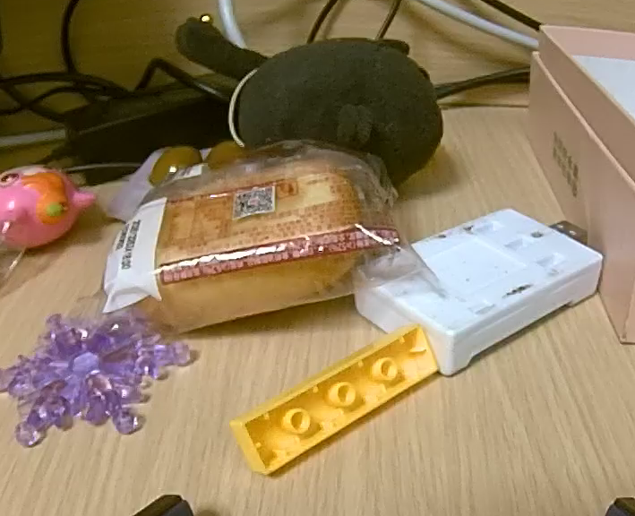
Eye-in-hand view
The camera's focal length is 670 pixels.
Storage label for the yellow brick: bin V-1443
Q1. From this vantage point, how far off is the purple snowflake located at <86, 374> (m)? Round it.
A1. 0.23 m.

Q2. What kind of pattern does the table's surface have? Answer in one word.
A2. Woodgrain

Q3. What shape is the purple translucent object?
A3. Like a snowflake

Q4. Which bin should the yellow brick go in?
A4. The yellow brick should go in bin V-1443.

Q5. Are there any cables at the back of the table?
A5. Yes, there are several cables at the back.

